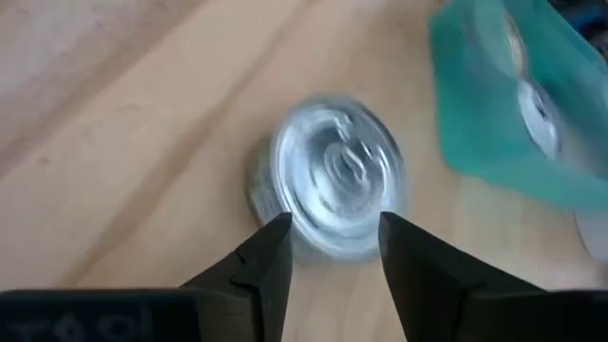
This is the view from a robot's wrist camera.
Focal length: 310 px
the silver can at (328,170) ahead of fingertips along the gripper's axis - 4 cm
